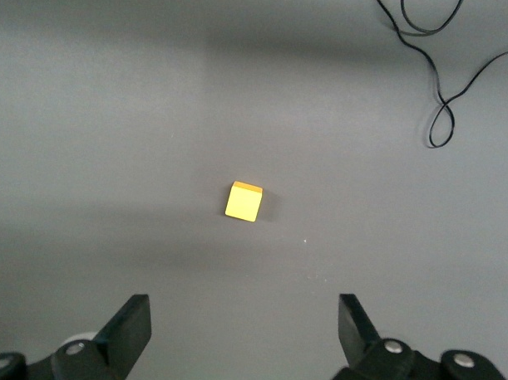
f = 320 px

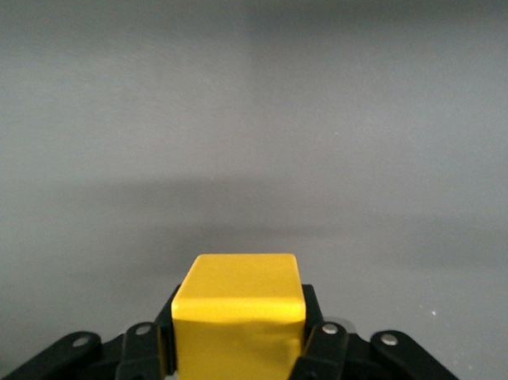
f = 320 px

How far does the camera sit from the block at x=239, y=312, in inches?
About 4.6 inches.

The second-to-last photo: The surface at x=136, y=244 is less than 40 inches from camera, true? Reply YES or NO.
YES.

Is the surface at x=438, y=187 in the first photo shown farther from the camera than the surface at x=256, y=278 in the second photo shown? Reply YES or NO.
YES.

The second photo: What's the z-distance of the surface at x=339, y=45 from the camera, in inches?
About 12.3 inches.

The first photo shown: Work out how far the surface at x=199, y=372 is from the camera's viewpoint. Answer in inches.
About 25.0 inches.

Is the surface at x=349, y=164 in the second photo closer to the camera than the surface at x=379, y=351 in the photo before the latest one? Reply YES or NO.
NO.

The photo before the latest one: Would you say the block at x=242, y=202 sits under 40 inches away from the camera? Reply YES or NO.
YES.

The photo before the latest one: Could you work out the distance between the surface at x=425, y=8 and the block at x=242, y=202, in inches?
About 17.0 inches.

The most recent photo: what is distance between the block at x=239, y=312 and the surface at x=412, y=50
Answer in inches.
About 12.0 inches.

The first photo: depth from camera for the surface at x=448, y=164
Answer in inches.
About 21.8 inches.

